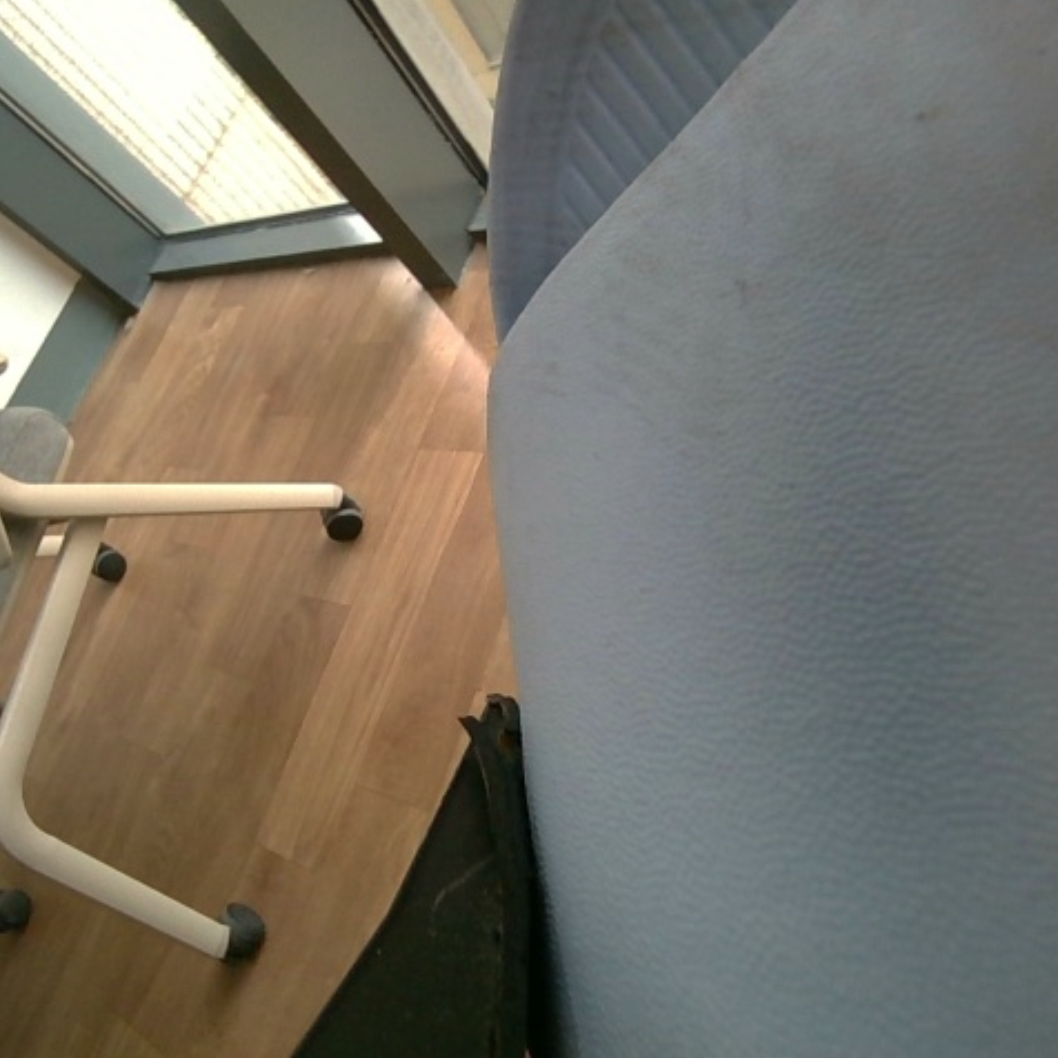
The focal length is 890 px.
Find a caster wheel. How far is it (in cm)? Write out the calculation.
Location: (247, 925)
Opposite edges: (242, 905), (245, 958)
Apparent size = √((245 - 242)² + (958 - 905)²) = 53 px
Actual size ≈ 5.1 cm
Distance = focal length · actual size / apparent size = 890 · 5.1 / 53 = 85.6 cm
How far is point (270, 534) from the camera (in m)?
1.191
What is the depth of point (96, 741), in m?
1.160
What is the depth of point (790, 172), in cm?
7.2
